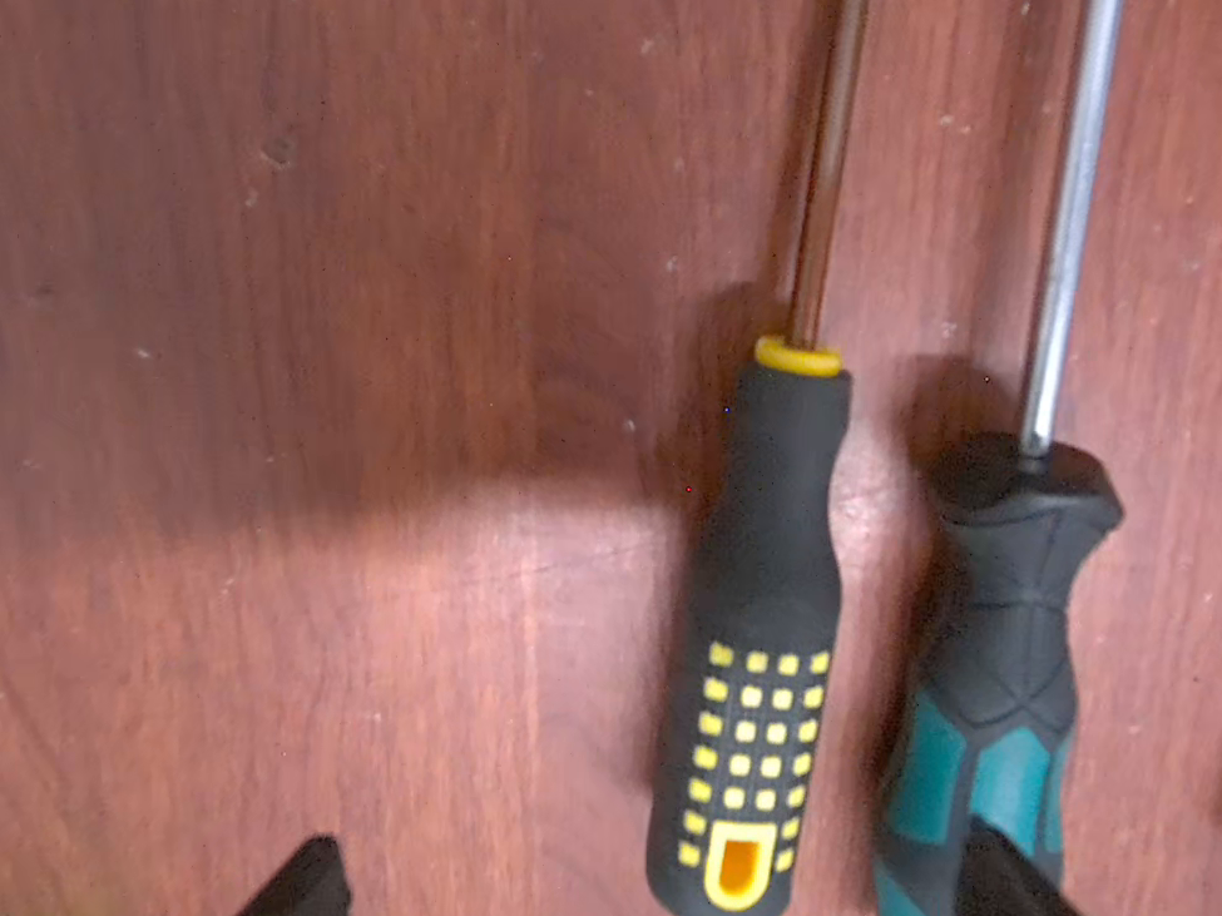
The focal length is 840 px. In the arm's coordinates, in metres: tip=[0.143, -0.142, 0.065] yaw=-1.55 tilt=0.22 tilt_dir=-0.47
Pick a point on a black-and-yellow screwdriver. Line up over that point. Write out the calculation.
Black-and-yellow screwdriver: at (756, 638)
Going straight down, the gripper lands at: (617, 579)
Error right in the picture: about 0.021 m
Error up in the picture: about 0.000 m
Picture right, in the arm's axes = (cos(yaw), sin(yaw)) = (cos(-1.55), sin(-1.55)) = (0.021, -1.000)
Picture up, in the arm's axes = (-sin(yaw), cos(yaw)) = (1.000, 0.021)
Move = error right * picture right + error up * picture up = 0.021 * (0.021, -1.000) + 0.000 * (1.000, 0.021) = (0.000, -0.021) m
Goal = tip + move = (0.143, -0.142) + (0.000, -0.021) = (0.143, -0.163) m
Distance to move = sqrt(0.000^2 + (-0.021)^2) = 0.021 m
Lined up before the move (within 0.02 m)? 0.021 >= 0.02, so no
